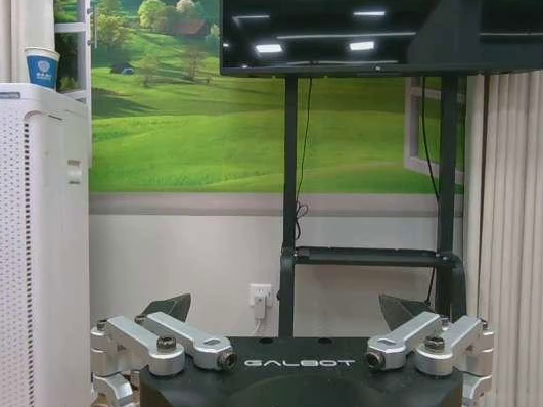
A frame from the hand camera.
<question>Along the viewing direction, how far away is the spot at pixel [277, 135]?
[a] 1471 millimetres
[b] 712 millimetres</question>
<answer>a</answer>
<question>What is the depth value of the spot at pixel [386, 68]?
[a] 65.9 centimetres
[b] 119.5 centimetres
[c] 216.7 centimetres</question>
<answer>b</answer>
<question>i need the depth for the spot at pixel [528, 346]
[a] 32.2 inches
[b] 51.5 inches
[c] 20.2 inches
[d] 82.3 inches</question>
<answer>b</answer>
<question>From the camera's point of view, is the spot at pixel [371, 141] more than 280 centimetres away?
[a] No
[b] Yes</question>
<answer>a</answer>
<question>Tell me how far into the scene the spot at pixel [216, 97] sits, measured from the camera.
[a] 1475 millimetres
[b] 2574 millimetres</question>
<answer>a</answer>
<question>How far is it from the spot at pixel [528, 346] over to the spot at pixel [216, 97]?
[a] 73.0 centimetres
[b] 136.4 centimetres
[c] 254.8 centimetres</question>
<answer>b</answer>
